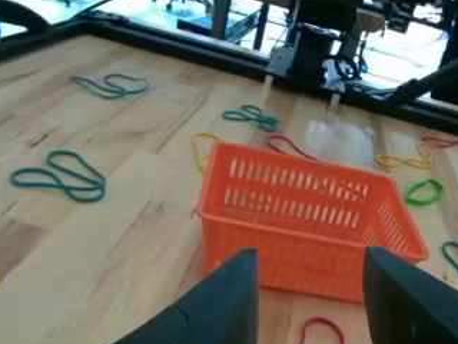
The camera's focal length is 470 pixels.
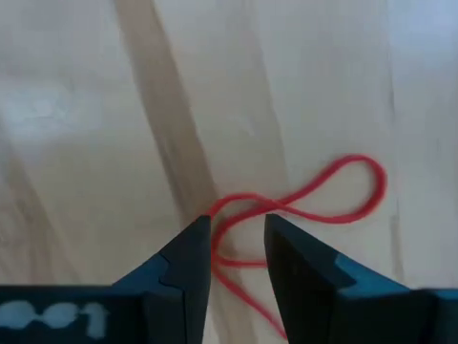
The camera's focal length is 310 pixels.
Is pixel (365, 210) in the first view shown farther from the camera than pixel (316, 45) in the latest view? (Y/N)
Y
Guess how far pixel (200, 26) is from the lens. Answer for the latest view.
0.10 m
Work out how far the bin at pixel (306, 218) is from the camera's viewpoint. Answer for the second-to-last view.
0.40 m
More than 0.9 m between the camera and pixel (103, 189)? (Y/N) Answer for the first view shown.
N
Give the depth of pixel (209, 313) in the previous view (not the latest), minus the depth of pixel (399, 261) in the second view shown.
-0.07 m
